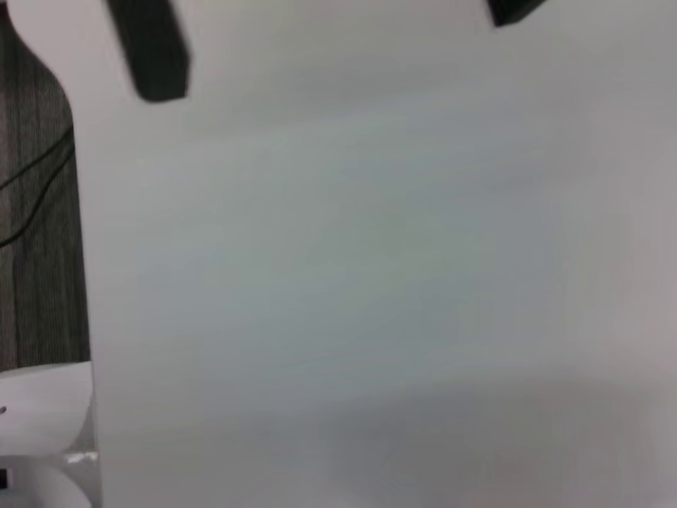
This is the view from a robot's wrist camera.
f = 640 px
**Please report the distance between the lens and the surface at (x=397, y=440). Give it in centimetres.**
19.7 cm

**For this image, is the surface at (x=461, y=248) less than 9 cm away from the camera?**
No

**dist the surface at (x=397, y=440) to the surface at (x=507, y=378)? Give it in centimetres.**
3.9 cm

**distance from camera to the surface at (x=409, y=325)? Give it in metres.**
0.206 m

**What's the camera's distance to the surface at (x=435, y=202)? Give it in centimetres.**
21.5 cm

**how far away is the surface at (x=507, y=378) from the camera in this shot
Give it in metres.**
0.198 m

